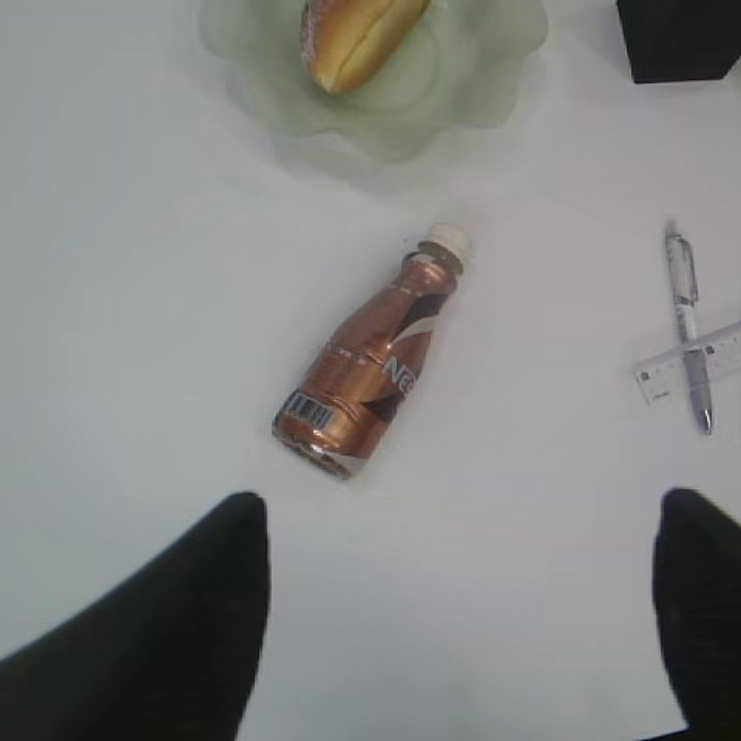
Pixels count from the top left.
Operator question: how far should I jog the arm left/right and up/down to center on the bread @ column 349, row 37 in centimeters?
left by 6.7 centimetres, up by 8.1 centimetres
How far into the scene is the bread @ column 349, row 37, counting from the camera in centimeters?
47.4 centimetres
